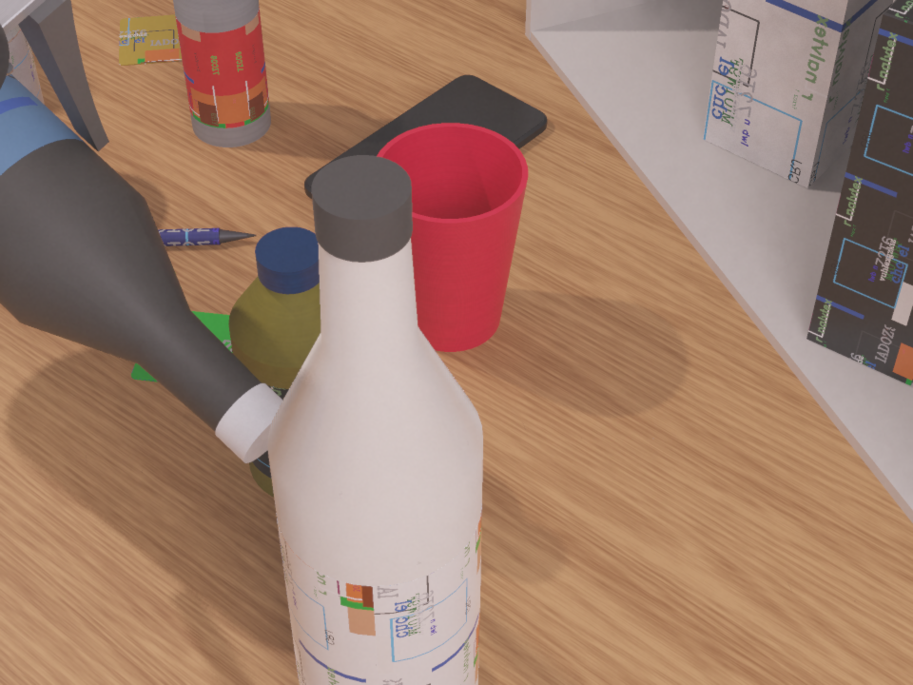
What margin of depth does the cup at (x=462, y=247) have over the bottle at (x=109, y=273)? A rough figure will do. 5in.
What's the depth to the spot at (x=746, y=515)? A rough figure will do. The camera is 30in from the spot at (x=746, y=515).
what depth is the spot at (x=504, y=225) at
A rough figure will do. Around 30in.
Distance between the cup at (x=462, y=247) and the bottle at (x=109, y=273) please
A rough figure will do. Around 8in, point to point.
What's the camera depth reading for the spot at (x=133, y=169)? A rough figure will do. Close to 37in.
